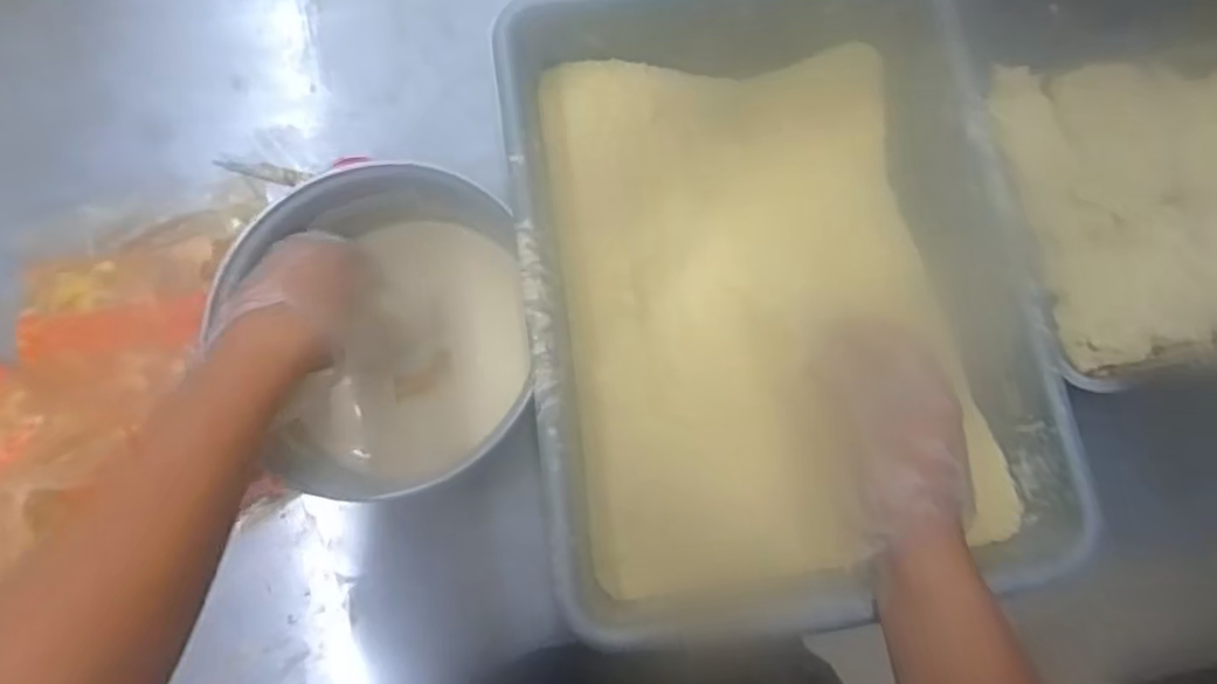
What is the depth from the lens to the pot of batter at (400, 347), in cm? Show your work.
Edges: (366, 161), (366, 502)
Physical size across the line of sight ≈ 26.0 cm
Apparent size = 502 - 161 = 341 px
Focal length ≈ 770 px
Distance from the camera = focal length * physical size / apparent size = 770 * 26.0 / 341 = 58.7 cm
